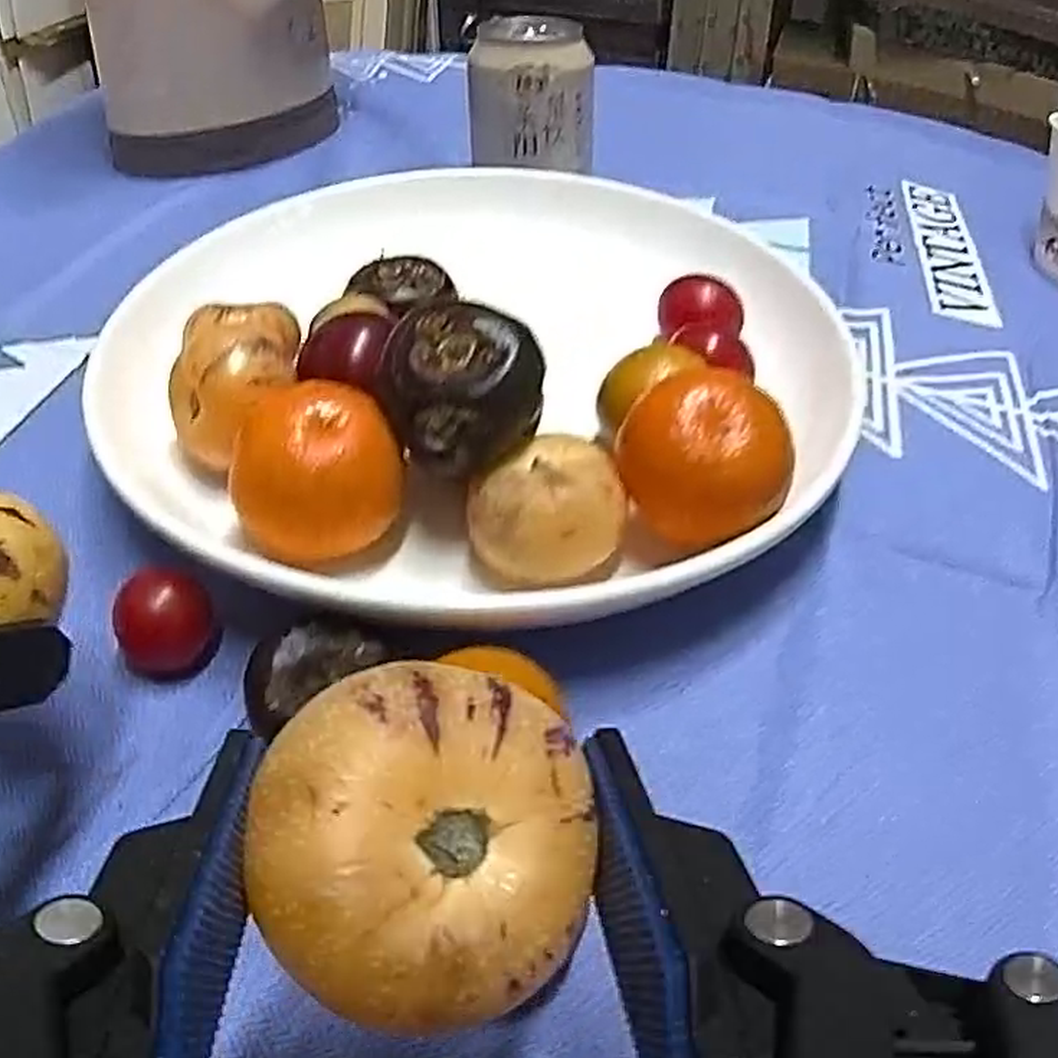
Query: Suppose this picture is shown in a mirrored, selfie-style preview. Does the dark fruit located at 461,377 appear on the right or left side of the red tomato located at 164,624?
Result: Left
Query: If a robot mixed up left and right and fetched what it thought was the right one of the dark fruit located at 461,377 and the red tomato located at 164,624 in this image, which would it bring, the dark fruit located at 461,377 or the red tomato located at 164,624?
Result: The red tomato
